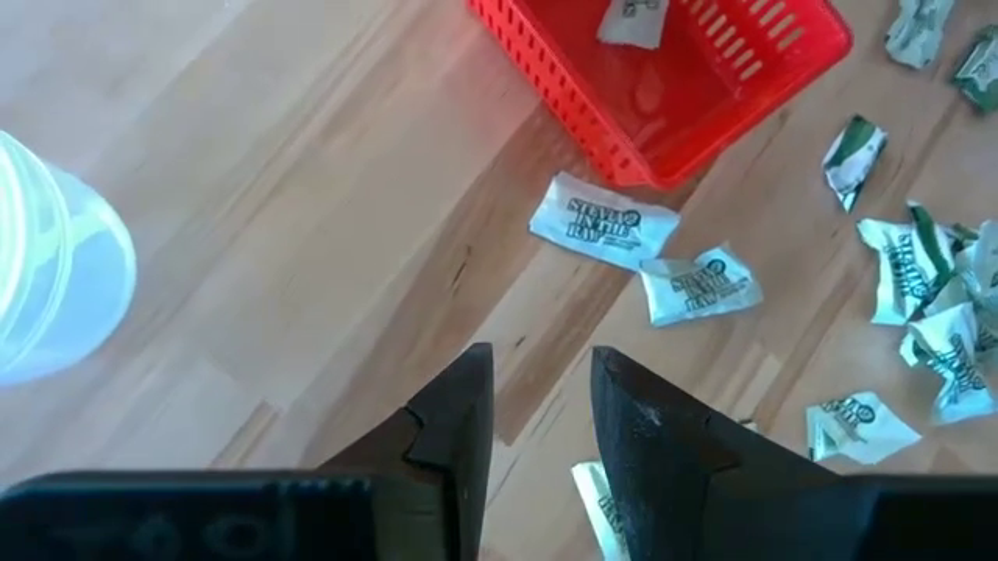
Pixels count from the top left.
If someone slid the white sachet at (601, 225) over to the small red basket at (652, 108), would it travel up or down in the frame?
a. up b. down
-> a
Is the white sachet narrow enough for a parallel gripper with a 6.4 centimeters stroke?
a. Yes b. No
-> a
